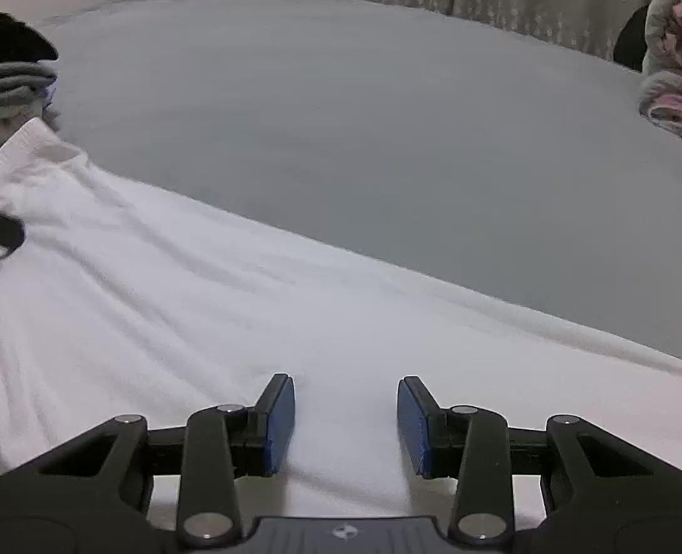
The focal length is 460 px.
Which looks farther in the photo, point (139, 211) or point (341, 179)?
point (341, 179)

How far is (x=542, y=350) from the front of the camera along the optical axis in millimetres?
188

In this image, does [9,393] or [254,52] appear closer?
[9,393]

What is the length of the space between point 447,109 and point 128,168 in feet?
1.003

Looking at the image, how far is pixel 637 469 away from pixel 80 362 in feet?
0.587

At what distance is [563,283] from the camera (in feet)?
0.767

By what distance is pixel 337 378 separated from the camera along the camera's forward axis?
0.171 meters

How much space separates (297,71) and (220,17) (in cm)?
48.4

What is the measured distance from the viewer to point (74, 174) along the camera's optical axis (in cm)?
26.8

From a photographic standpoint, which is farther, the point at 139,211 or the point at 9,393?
the point at 139,211

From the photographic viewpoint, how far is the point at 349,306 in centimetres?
20.1

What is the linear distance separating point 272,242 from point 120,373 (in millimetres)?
103

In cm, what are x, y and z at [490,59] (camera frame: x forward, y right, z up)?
(69.8, 24.9, 36.6)

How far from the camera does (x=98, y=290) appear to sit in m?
0.194

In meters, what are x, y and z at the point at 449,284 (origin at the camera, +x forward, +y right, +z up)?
(0.215, 0.050, -0.003)

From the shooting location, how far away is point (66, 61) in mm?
562

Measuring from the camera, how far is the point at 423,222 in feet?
0.879
